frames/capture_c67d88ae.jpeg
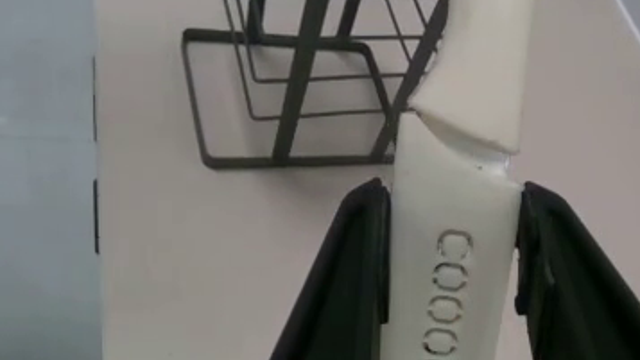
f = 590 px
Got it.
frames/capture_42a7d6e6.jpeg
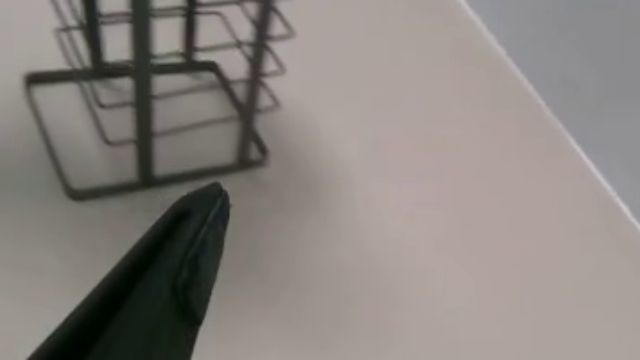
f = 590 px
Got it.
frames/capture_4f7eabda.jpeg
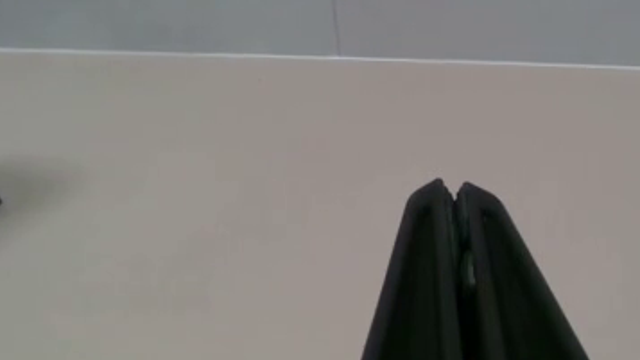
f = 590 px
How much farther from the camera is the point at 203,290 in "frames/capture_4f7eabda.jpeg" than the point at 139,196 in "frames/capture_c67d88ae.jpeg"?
6.4 cm.
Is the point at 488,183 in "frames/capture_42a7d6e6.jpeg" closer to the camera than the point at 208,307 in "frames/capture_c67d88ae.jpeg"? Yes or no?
No.
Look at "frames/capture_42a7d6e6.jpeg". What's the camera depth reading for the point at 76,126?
Around 46.6 cm.
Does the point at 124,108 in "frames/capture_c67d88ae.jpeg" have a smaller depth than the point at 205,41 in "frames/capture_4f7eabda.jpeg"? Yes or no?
Yes.
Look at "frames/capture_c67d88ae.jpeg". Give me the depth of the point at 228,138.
Around 41.3 cm.
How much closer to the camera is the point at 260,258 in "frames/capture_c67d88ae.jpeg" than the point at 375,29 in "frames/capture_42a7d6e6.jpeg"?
26.2 cm.
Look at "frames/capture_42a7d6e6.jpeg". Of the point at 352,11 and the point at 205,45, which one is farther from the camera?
The point at 352,11.
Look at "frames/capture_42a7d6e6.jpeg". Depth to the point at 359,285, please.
Around 43.6 cm.
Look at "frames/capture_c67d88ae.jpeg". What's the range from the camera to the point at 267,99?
Around 43.6 cm.
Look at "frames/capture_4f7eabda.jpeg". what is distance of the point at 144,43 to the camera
Around 94.0 cm.
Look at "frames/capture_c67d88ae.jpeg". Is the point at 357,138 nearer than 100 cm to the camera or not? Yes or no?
Yes.
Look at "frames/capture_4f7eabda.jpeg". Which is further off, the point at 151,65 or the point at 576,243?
The point at 151,65.
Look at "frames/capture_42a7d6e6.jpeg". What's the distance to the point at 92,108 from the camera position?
Around 47.9 cm.
